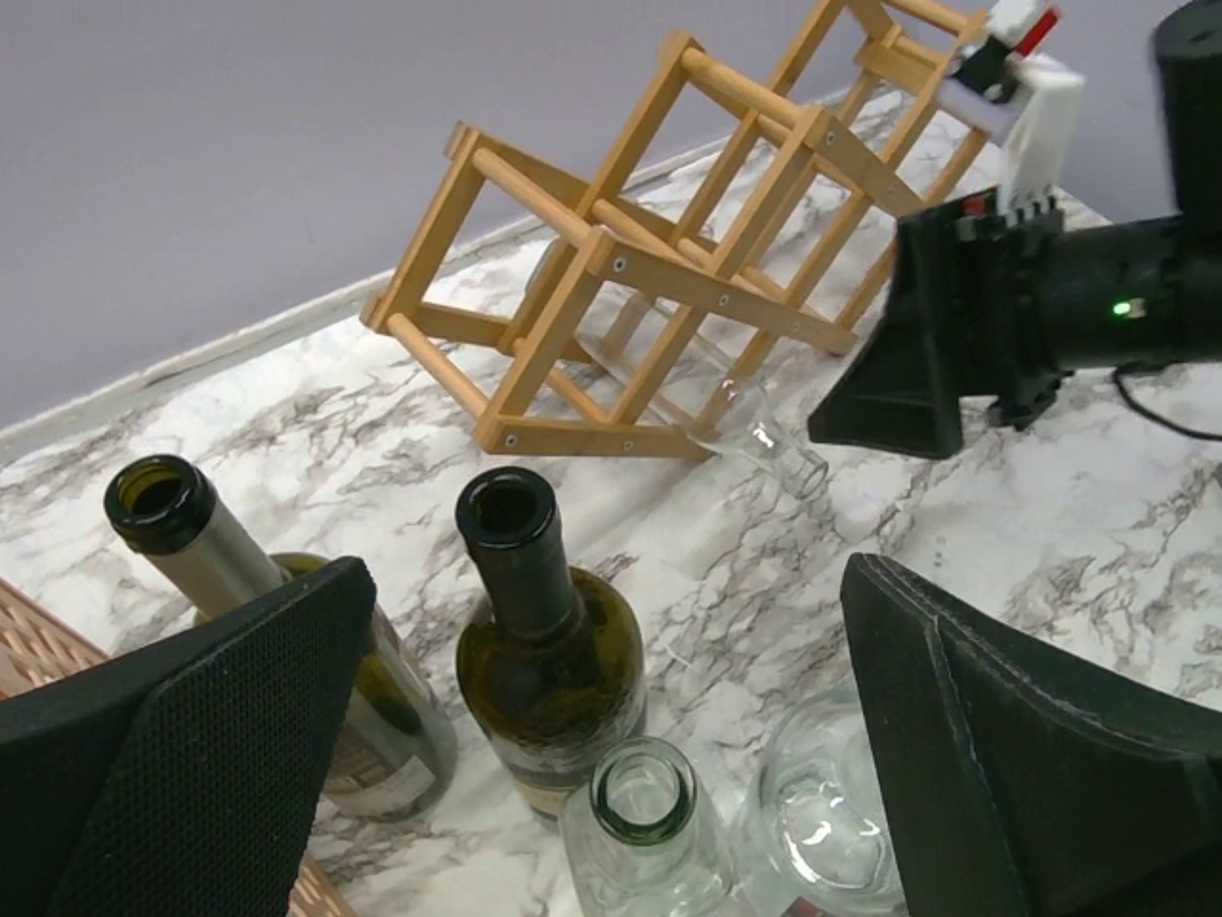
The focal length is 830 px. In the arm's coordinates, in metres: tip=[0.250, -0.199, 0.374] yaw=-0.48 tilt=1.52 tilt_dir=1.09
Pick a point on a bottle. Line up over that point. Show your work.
Bottle: pixel (550, 644)
Where the gripper would land: (619, 759)
Gap right in the image ≈ -0.025 m
Gap up in the image ≈ 0.051 m
Image right, in the arm's axes = (cos(yaw), sin(yaw)) = (cos(-0.48), sin(-0.48)) = (0.887, -0.462)
Image up, in the arm's axes = (-sin(yaw), cos(yaw)) = (0.462, 0.887)
Move = gap right · image right + gap up · image up = -0.025 · (0.887, -0.462) + 0.051 · (0.462, 0.887) = (0.001, 0.057) m
Target = tip + move = (0.250, -0.199) + (0.001, 0.057) = (0.251, -0.142) m
Length of the move = √(0.001² + 0.057²) = 0.057 m
Lined up before the move (within 0.02 m)? 0.057 ≥ 0.02, so no
